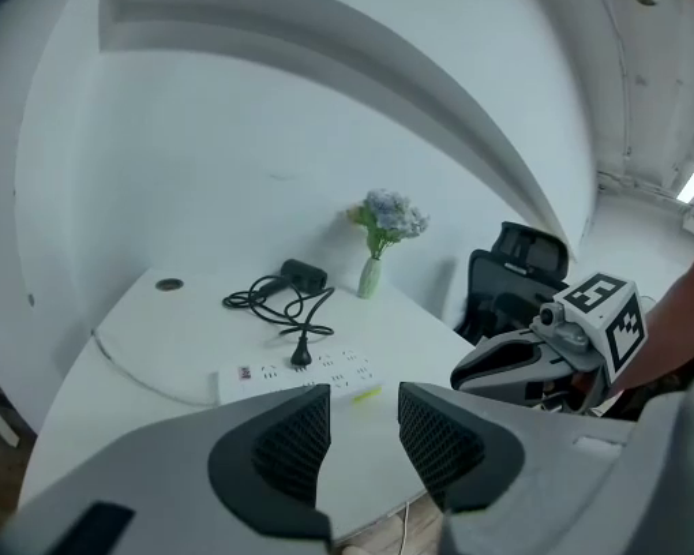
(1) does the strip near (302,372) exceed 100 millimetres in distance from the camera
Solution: Yes
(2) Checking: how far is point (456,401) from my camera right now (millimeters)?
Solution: 77 millimetres
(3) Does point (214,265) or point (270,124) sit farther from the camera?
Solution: Point (214,265)
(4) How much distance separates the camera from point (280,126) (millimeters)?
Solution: 470 millimetres
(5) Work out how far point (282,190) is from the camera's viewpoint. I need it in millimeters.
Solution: 542 millimetres
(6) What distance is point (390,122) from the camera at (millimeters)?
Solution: 580 millimetres
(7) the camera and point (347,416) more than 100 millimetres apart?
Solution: Yes
